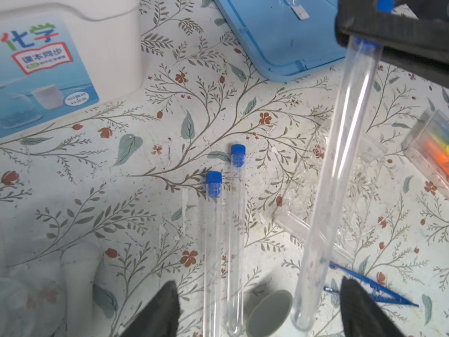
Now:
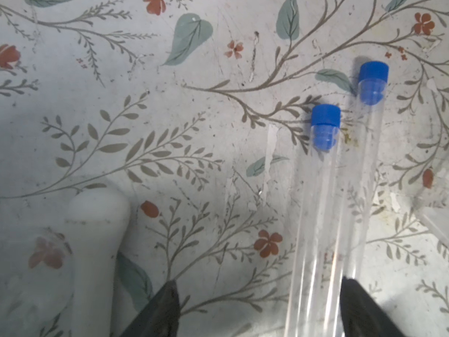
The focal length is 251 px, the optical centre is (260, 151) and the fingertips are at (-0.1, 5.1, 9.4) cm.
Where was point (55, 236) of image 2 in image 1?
[50, 282]
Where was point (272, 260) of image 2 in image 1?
[192, 268]
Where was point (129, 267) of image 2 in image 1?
[100, 292]
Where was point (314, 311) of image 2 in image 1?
[221, 292]
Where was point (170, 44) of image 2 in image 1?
[117, 153]
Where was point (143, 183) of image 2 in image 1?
[106, 237]
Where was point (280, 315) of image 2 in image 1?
[201, 300]
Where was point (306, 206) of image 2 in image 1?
[209, 231]
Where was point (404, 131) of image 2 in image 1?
[262, 178]
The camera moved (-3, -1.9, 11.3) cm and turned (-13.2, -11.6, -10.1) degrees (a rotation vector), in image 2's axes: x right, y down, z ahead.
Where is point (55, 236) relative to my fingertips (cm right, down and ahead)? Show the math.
Same point in image 1: (50, 282)
Lens distortion: small
Corrected for the turn = (50, 282) rotated by (13.2, 11.6, 10.1) degrees = (124, 177)
Parallax in x = 124 - 55 = 69 px
Pixels from centre = 124 - 260 = -136 px
Depth = (focal length * move right - pixels from centre * move ahead) / parallax = (251 * (-3) - (-136) * 11.3) / 69 = (-753 - (-1536.8)) / 69 = 783.8 / 69 = 11.4 cm
Right of the camera ≈ -9.3 cm
Down from the camera ≈ 3.6 cm
From the fingertips = (right, down, depth) - fingertips = (-9.3, 3.6, 11.4) - (-0.1, 5.1, 9.4) = (-9.2, -1.5, 2.0) cm
Between the fingers? no
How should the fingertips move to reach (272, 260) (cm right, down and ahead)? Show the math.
Same point in image 1: (192, 268)
Lens distortion: small, but non-square pixels can throw off triangulation
Depth by eye ≈ 13.1 cm
Right of the camera ≈ 0.6 cm
Down from the camera ≈ 5.4 cm
From the fingertips = (right, down, depth) - fingertips = (0.6, 5.4, 13.1) - (-0.1, 5.1, 9.4) = (0.7, 0.3, 3.7) cm
Between the fingers? no
